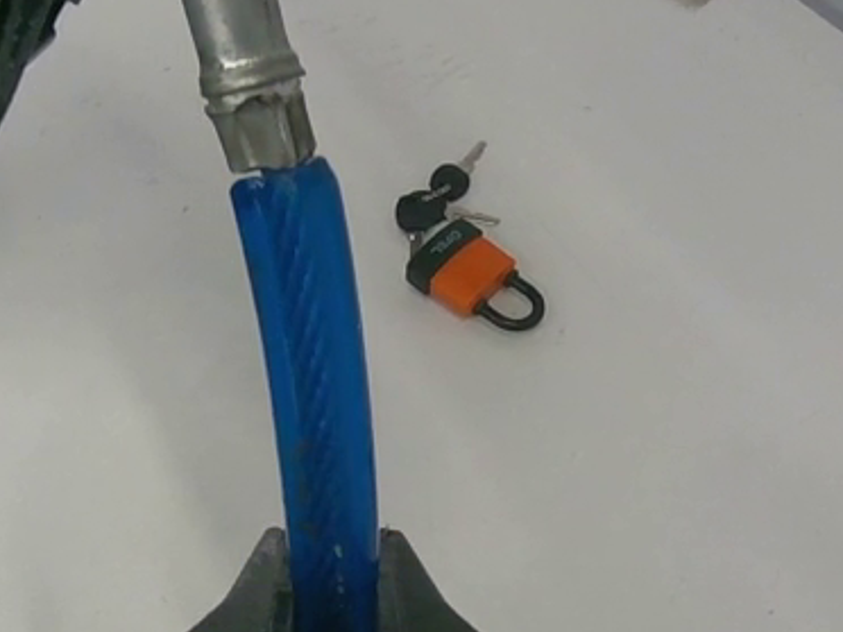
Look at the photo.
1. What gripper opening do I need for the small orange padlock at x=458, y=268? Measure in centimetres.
4.3 centimetres
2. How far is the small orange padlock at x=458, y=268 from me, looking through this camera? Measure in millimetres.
465 millimetres
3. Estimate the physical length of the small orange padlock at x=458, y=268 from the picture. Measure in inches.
2.8 inches
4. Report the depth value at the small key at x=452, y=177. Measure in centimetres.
51.9 centimetres
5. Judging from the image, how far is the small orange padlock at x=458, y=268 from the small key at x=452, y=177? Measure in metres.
0.085 metres
